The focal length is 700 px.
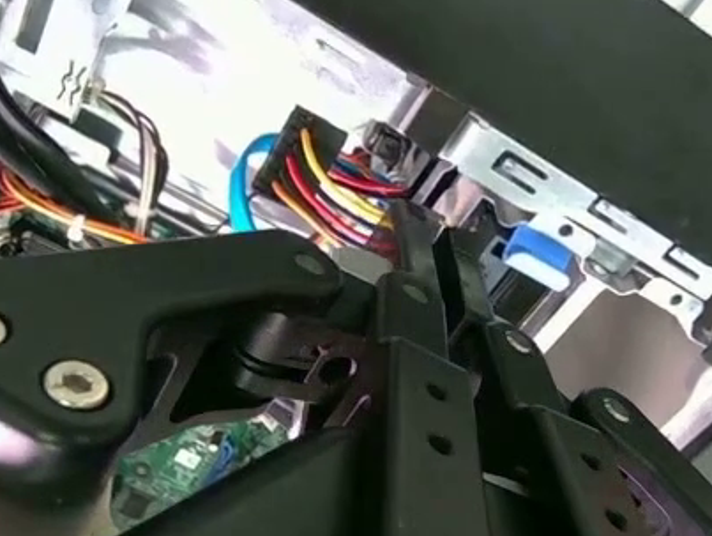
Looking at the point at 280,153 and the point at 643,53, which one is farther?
the point at 280,153

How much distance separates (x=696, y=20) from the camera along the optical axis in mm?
292

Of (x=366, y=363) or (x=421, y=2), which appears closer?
(x=366, y=363)

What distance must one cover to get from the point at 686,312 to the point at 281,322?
116 millimetres

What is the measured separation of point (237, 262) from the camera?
10.5 centimetres

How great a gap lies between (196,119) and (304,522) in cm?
27.6

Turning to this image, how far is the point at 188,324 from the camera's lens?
9.4 cm

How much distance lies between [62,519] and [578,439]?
6.7 centimetres

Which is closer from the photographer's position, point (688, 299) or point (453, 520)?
point (453, 520)

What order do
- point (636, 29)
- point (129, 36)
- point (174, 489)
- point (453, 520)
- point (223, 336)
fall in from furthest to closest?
point (174, 489) → point (129, 36) → point (636, 29) → point (223, 336) → point (453, 520)

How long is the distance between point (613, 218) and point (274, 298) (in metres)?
0.085

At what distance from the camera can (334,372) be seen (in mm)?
116

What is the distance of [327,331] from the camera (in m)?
0.114

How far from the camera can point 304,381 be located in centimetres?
11.5

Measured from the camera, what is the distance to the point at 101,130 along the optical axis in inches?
12.70

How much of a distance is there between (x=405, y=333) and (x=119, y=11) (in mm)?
188

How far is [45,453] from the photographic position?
0.066 metres

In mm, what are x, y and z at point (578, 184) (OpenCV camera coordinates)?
(48, -18, 149)

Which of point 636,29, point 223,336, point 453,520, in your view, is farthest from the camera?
point 636,29

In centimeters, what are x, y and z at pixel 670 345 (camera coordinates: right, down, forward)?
(9.9, 2.5, 21.6)

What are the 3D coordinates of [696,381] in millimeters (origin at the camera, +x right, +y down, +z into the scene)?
(90, 30, 180)

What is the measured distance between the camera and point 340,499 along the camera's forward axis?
77 millimetres

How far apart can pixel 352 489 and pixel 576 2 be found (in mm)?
99
